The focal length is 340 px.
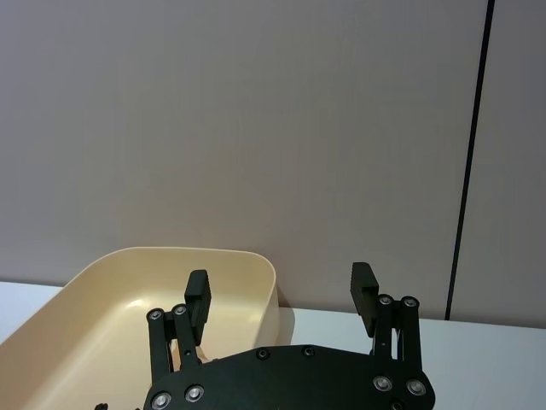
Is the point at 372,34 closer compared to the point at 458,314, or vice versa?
the point at 372,34

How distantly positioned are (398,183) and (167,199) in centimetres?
24.9

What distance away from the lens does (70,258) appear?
1.570ft

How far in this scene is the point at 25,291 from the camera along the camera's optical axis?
1.690ft

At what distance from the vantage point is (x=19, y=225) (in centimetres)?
46.6

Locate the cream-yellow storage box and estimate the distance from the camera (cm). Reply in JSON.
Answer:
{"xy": [95, 289], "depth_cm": 41.6}

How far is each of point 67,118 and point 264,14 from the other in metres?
0.241

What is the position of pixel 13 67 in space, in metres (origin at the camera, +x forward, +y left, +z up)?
(0.343, 0.270, 0.141)

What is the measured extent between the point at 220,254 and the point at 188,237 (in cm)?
4.6

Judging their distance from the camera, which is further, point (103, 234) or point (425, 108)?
point (103, 234)

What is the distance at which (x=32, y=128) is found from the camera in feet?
1.234

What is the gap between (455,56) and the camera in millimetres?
253

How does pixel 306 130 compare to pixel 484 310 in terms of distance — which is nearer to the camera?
pixel 306 130

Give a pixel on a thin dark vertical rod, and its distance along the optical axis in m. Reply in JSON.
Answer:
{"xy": [467, 163], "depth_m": 0.290}

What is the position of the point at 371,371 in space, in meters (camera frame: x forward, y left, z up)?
(0.105, -0.030, -0.053)

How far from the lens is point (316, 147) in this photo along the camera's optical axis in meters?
0.313

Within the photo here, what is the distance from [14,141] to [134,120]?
17.1 cm

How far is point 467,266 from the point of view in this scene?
339 millimetres

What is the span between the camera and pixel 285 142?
0.317m
